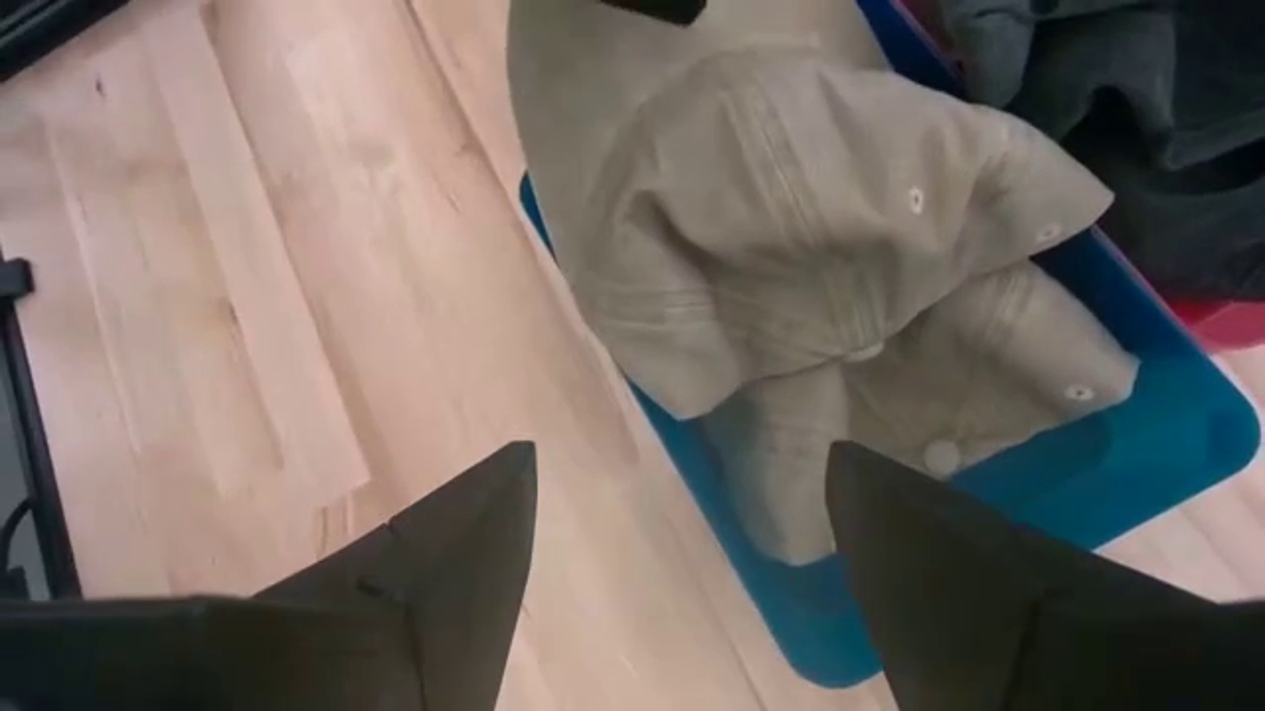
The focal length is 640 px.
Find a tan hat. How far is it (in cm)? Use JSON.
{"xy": [1003, 364], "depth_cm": 25.8}
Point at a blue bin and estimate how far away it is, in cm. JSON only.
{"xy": [1092, 476], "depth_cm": 28.2}
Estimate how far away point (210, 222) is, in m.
0.413
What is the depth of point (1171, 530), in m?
0.277
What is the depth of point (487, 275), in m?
0.366
